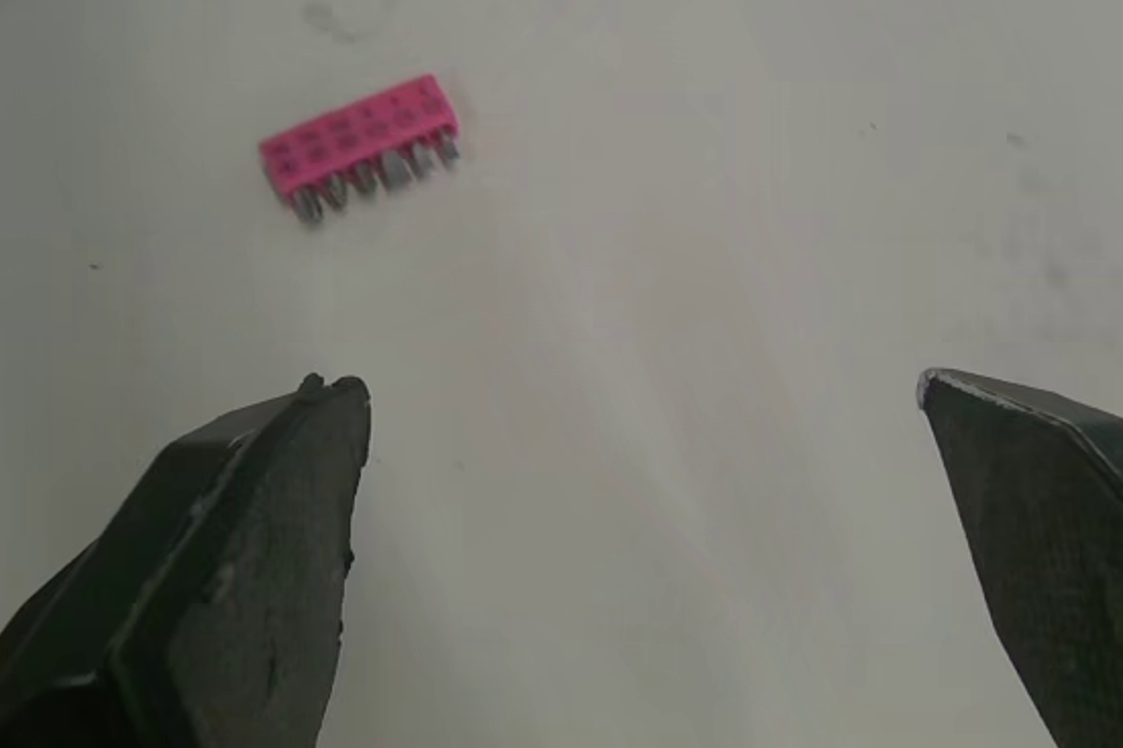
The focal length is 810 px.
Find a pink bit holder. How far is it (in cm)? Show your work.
Pixel: (378, 141)
Opposite edges: (275, 188), (453, 112)
Apparent span = √((453 - 275)² + (188 - 112)²) = 194 px
Real span ≈ 4.8 cm
Distance = focal length × real span / apparent span = 810 × 4.8 / 194 = 20.0 cm
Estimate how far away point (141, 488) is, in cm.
6.4
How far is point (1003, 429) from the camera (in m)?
0.081
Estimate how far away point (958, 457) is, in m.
0.092
